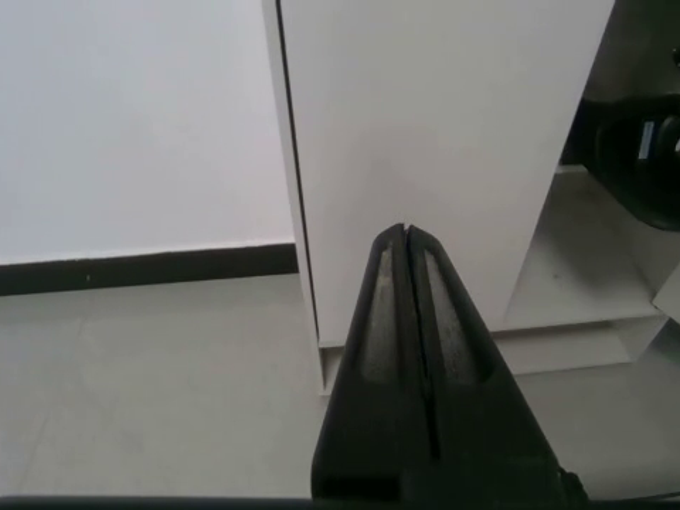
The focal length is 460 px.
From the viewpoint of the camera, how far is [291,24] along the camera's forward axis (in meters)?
0.291

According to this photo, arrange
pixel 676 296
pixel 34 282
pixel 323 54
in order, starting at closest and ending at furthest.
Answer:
pixel 323 54, pixel 676 296, pixel 34 282

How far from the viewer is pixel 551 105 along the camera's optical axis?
1.144 ft

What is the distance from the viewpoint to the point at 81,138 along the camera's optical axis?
1.988ft

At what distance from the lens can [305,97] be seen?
1.067 feet

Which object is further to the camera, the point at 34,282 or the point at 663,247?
the point at 34,282

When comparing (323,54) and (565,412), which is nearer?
(323,54)

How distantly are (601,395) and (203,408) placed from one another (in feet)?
1.859

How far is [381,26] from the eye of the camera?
0.976 ft

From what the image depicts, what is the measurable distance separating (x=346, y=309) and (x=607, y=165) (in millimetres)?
285

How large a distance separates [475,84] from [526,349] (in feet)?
1.544

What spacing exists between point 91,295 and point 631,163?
0.760 m

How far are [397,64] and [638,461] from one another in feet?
1.974

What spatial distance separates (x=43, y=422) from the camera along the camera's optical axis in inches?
25.15

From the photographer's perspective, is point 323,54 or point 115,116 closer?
point 323,54

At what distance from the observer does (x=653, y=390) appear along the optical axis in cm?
64.0

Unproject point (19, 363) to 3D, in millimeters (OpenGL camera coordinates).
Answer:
(-466, -158, -693)

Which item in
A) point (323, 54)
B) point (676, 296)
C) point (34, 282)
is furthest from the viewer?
point (34, 282)

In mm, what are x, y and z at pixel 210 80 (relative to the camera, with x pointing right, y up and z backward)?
(-155, 211, -566)

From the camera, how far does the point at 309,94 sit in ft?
1.066

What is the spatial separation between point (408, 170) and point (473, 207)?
79mm

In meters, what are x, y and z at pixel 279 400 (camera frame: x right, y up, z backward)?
(-0.083, -0.202, -0.644)

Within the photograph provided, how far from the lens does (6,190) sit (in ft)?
2.122
